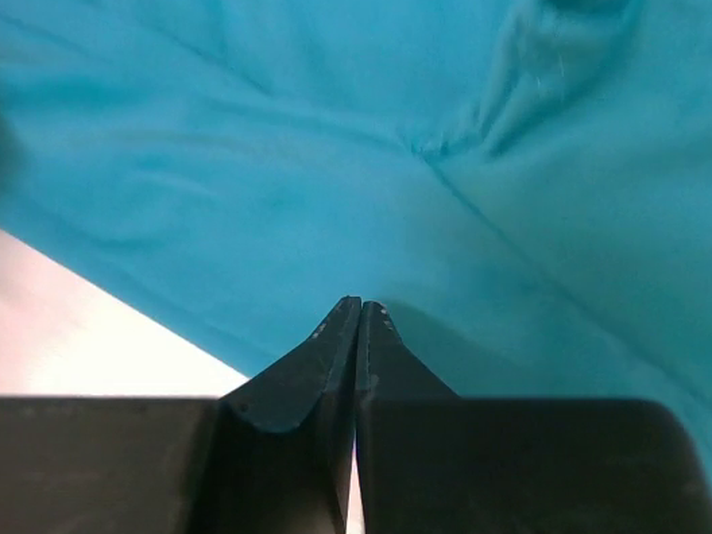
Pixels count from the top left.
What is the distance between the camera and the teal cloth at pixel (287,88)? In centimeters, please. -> 16.7 centimeters.
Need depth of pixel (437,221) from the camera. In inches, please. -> 6.0 inches.
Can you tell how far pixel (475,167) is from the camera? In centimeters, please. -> 14.4 centimeters.
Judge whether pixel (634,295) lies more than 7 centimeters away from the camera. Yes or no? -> Yes.
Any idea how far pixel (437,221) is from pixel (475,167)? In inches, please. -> 0.8 inches.
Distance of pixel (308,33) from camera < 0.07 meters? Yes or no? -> No.
